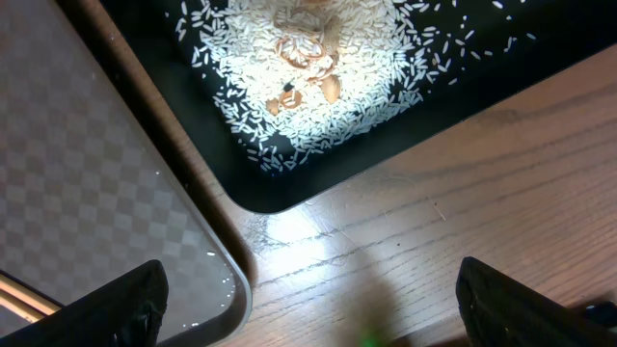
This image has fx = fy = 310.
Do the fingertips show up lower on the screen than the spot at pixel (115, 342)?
No.
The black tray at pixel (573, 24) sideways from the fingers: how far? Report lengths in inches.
6 inches right, approximately.
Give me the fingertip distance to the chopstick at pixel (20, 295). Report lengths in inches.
11 inches, roughly.
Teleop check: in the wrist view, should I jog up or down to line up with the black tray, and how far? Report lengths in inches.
You need 3 inches up.
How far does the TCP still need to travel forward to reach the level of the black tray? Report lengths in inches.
5 inches or so.
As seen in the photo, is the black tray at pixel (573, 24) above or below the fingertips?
In the photo, the black tray at pixel (573, 24) is above the fingertips.
